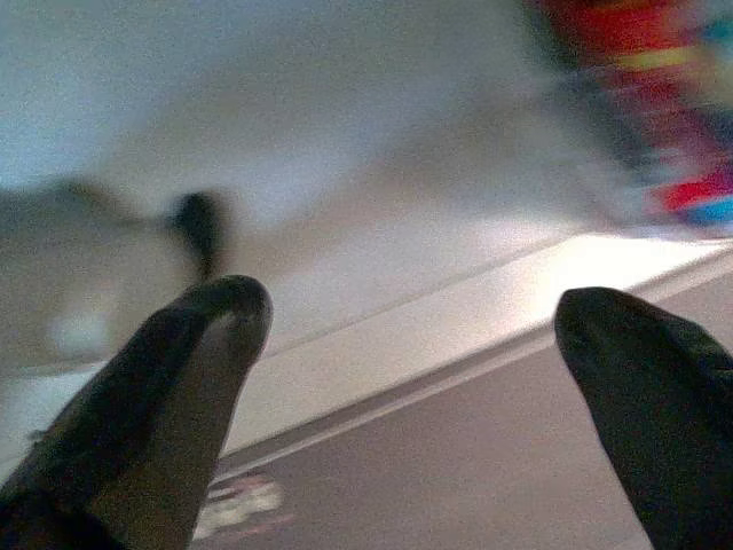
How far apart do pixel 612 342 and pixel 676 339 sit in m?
0.015

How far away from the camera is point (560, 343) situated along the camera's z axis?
9.9 centimetres

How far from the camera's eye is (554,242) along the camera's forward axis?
65.0cm

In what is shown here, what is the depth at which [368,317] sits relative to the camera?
2.125 ft

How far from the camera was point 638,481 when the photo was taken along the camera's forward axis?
0.250 feet

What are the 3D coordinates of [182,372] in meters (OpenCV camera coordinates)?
(-0.026, 0.015, 0.065)

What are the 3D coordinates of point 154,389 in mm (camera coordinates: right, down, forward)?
(-28, 16, 61)

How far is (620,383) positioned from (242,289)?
71 millimetres

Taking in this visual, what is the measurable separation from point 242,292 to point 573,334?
6.8 cm

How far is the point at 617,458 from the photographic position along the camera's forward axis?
0.271 feet

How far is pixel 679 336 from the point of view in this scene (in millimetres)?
70

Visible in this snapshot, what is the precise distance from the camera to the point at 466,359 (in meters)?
0.680

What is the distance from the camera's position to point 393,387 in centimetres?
67.5

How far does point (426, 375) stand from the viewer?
67.9cm

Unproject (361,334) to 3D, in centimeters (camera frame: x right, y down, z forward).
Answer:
(-0.8, 9.2, 65.9)
